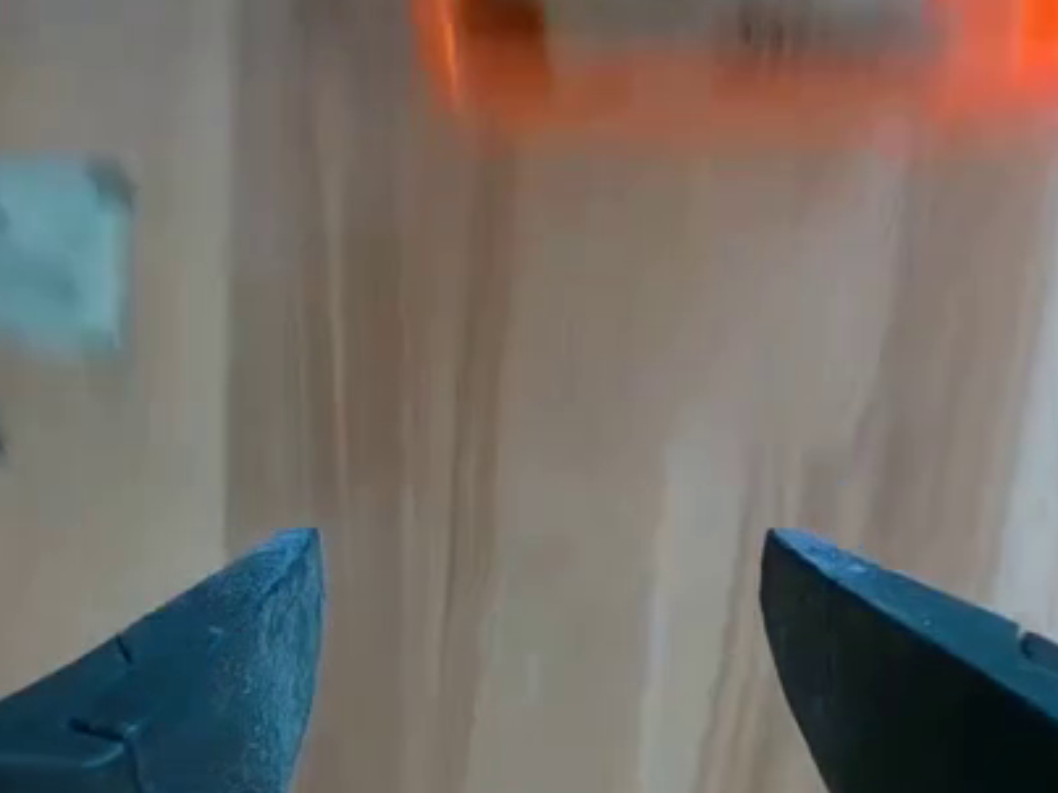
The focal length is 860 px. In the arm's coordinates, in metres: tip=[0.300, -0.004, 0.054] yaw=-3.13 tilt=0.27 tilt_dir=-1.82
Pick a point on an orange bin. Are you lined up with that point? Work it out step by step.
Orange bin: pixel (1040, 53)
Where the gripper would land: (504, 476)
Gap right in the image ≈ 0.084 m
Gap up in the image ≈ 0.074 m
Image right, in the arm's axes = (cos(yaw), sin(yaw)) = (cos(-3.13), sin(-3.13)) = (-1.000, -0.012)
Image up, in the arm's axes = (-sin(yaw), cos(yaw)) = (0.012, -1.000)
Move = gap right · image right + gap up · image up = 0.084 · (-1.000, -0.012) + 0.074 · (0.012, -1.000) = (-0.083, -0.075) m
Goal = tip + move = (0.300, -0.004) + (-0.083, -0.075) = (0.217, -0.079) m
Length of the move = √((-0.083)² + (-0.075)²) = 0.112 m
Lined up (within 0.02 m)? 0.112 ≥ 0.02, so no
